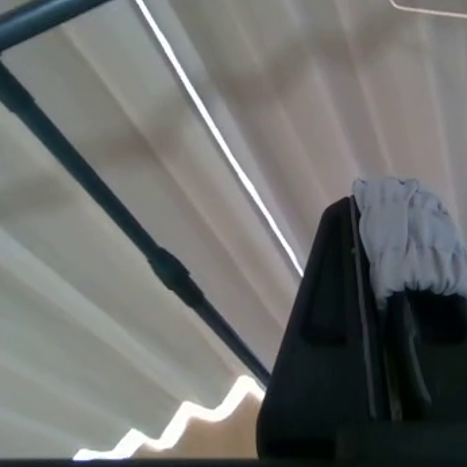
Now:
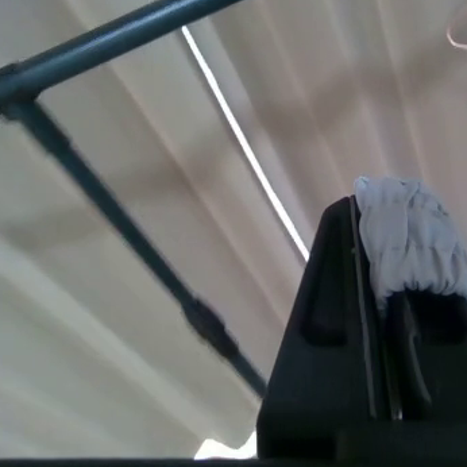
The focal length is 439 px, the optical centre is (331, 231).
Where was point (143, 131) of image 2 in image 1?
[104, 98]
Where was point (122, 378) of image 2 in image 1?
[98, 342]
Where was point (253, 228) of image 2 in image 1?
[217, 192]
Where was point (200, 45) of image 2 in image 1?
[152, 10]
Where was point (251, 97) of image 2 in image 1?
[208, 64]
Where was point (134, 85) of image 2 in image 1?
[92, 53]
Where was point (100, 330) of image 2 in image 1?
[74, 294]
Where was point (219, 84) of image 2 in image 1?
[175, 51]
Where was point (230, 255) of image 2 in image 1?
[196, 219]
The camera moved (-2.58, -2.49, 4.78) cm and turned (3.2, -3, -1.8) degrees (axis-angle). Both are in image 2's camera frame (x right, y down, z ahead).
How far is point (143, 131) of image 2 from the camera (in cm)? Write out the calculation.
In image 1: (104, 98)
Lens distortion: small
Without the rotation = (104, 98) rotated by (-3.2, 3, 1.8) degrees = (139, 121)
Shift in y = 121 - 131 = -10 px
Pixels from centre = 121 - 231 = -110 px
Depth = (focal length * move down - pixels from centre * move ahead) / shift = (439 * (-2.49) - (-110) * 4.78) / (-10) = (-1093.11 - (-525.8)) / (-10) = -567.31 / (-10) = 56.7 cm
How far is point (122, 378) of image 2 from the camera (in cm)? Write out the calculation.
In image 1: (98, 342)
Lens distortion: small
Without the rotation = (98, 342) rotated by (-3.2, 3, 1.8) degrees = (120, 358)
Shift in y = 358 - 378 = -20 px
Pixels from centre = 358 - 231 = 127 px
Depth = (focal length * move down - pixels from centre * move ahead) / shift = (439 * (-2.49) - 127 * 4.78) / (-20) = (-1093.11 - 607.06) / (-20) = -1700.17 / (-20) = 85.0 cm
